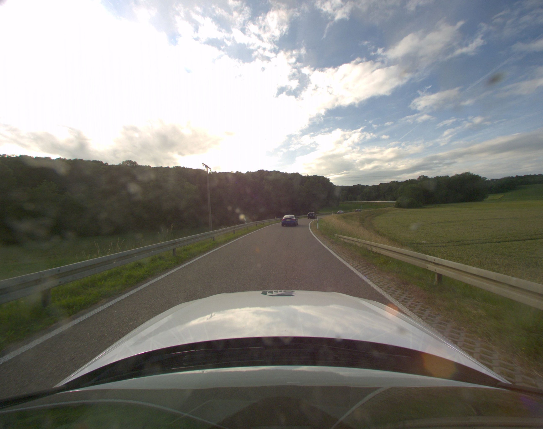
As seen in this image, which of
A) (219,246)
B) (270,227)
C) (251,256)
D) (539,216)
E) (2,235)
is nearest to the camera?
(251,256)

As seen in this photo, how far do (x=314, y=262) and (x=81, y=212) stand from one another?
10560cm

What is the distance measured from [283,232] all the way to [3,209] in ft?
377

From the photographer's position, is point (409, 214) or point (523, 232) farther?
point (409, 214)

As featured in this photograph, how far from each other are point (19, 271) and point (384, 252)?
43814mm

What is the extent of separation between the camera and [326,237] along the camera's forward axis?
1299 centimetres

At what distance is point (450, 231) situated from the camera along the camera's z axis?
36777 millimetres

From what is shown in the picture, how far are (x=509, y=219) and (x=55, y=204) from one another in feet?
452

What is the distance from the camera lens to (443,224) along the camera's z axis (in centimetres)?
4557

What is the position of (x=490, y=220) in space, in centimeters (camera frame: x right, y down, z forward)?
(4907, 157, 4633)

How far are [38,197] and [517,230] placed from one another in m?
128

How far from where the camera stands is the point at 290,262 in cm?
641

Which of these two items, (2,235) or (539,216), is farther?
(2,235)

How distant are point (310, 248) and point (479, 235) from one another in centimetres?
3729

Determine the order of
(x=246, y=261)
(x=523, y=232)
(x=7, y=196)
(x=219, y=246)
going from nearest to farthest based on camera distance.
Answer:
1. (x=246, y=261)
2. (x=219, y=246)
3. (x=523, y=232)
4. (x=7, y=196)

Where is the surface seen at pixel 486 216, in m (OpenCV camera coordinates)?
(57.49, 0.91, 55.32)

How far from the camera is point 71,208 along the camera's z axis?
7814 cm

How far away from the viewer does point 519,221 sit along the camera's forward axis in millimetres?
42023

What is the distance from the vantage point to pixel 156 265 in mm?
5882

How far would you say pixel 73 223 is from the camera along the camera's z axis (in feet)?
247

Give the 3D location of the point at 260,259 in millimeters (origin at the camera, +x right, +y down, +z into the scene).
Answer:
(-525, 1544, 6966)

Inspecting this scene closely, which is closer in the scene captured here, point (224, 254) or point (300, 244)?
point (224, 254)

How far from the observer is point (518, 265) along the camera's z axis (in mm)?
18285
